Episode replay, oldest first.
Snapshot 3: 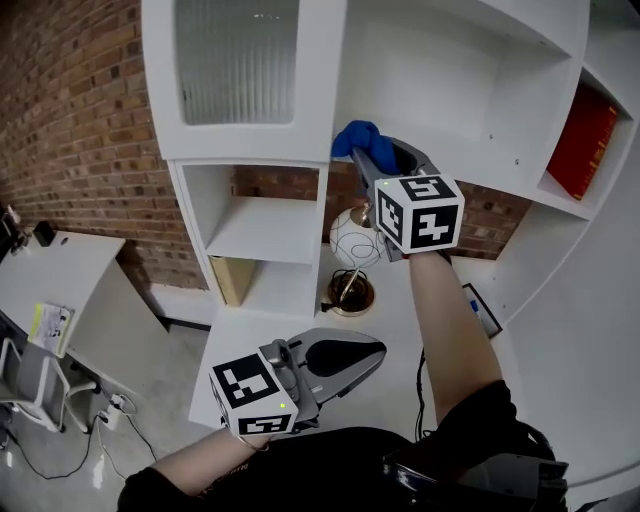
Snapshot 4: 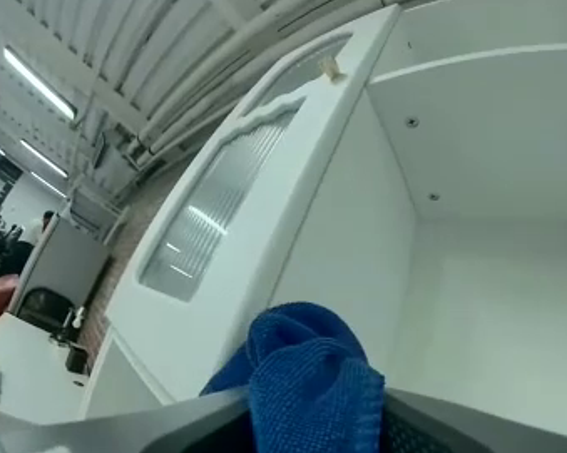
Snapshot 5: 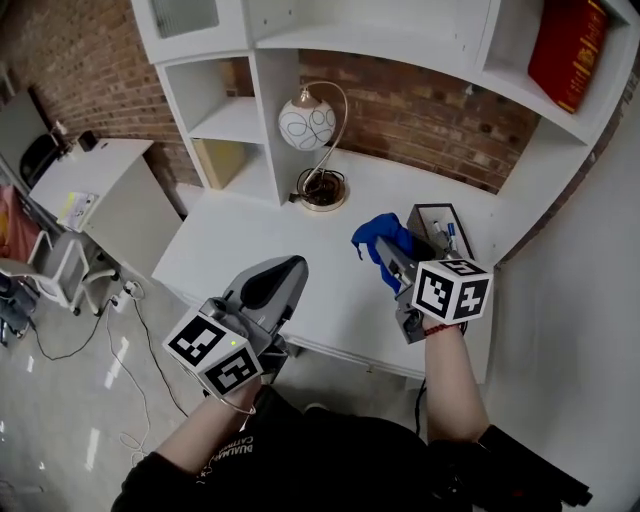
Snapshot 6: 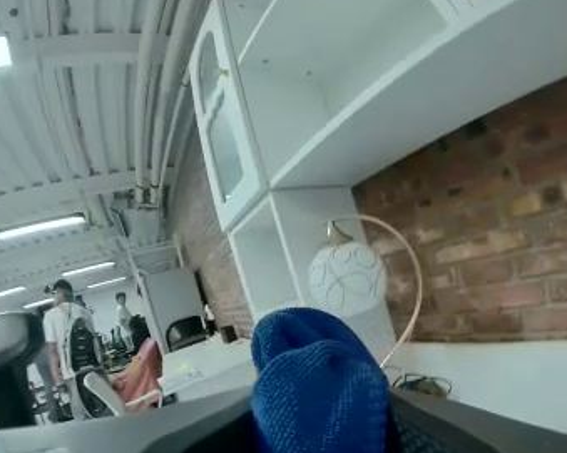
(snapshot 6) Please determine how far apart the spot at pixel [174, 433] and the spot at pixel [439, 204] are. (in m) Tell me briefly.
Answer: Best guess: 0.604 metres.
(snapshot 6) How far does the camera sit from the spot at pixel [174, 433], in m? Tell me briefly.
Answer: Close to 0.053 metres.
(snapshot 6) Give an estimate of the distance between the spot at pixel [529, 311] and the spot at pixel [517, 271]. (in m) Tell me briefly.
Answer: Roughly 0.090 metres.
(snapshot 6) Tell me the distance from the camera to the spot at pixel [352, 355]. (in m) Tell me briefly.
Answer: 0.082 metres from the camera.
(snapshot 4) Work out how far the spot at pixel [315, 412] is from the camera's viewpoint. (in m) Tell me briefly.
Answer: Around 0.068 metres.
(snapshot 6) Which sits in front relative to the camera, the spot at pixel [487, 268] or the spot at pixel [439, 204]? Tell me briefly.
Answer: Looks like the spot at pixel [487, 268].
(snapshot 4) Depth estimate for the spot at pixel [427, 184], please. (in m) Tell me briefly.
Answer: Roughly 0.318 metres from the viewpoint.
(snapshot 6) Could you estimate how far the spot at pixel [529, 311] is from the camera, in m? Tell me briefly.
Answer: 0.342 metres, roughly.
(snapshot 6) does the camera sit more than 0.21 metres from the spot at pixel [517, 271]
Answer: Yes.
